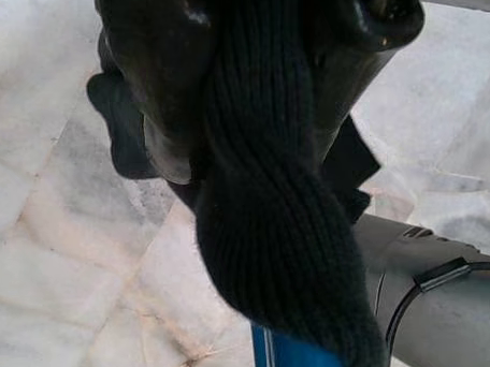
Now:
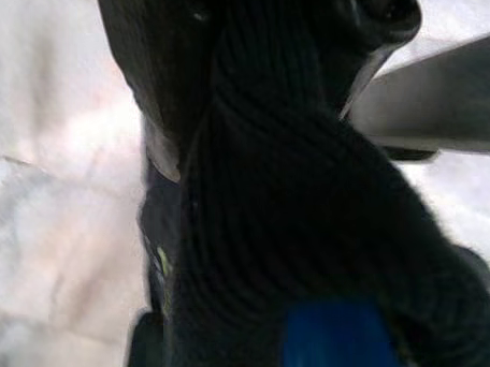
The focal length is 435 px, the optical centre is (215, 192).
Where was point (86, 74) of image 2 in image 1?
out of view
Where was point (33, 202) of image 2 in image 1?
out of view
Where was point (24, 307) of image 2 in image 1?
out of view
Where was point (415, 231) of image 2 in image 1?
on the gripper
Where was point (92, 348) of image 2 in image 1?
out of view
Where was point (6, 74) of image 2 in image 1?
out of view
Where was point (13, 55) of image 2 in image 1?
out of view
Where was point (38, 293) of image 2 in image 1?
out of view
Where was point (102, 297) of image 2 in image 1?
out of view
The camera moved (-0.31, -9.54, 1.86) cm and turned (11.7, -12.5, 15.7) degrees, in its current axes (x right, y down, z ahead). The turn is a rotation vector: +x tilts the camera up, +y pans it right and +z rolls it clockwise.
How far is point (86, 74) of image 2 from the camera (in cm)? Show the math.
Match in image 1: out of view, so can't triangulate
Estimated depth: about 77.8 cm
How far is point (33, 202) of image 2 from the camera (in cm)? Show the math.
Match in image 1: out of view, so can't triangulate
Estimated depth: about 79.2 cm
